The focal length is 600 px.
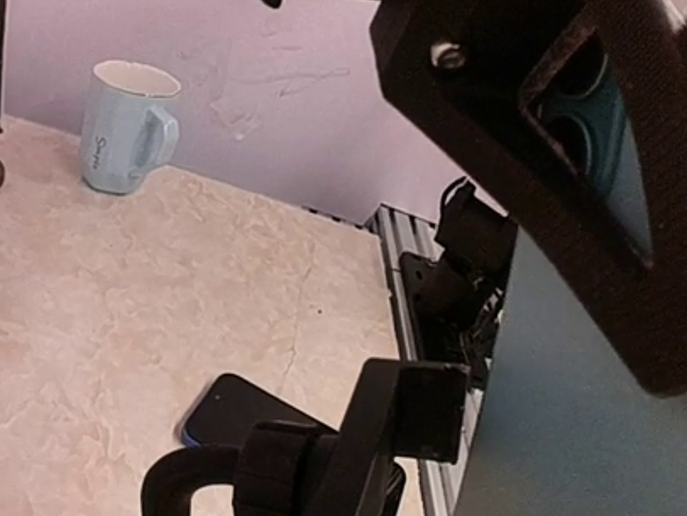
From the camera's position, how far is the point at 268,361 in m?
0.444

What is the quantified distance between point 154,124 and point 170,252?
113 mm

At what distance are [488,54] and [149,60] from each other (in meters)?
0.640

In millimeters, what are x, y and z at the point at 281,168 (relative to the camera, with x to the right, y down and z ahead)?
(-76, -111, 732)

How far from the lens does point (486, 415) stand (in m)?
0.120

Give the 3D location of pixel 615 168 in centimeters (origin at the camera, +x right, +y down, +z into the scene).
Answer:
(4.0, -1.4, 8.2)

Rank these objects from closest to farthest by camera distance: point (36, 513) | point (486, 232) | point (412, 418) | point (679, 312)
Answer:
point (679, 312) < point (412, 418) < point (36, 513) < point (486, 232)

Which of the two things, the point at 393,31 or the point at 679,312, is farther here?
the point at 393,31

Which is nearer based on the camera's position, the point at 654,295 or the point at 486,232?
the point at 654,295

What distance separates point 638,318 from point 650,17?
37mm

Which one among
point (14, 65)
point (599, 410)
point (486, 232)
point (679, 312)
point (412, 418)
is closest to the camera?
point (679, 312)

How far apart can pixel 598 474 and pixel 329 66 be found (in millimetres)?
638

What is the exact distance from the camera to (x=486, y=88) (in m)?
0.097

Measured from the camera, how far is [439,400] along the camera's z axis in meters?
0.135

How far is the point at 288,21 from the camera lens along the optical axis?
0.636 meters

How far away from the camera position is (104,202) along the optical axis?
0.528 meters

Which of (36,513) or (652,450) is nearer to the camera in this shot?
(652,450)

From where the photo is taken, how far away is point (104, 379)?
1.192 feet

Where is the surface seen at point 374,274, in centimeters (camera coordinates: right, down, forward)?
(3.2, 1.7, 61.7)

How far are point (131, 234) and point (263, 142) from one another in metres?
0.256

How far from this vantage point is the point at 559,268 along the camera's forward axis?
82 mm

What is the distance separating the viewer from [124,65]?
20.70 inches

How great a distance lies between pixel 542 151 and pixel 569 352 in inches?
1.32
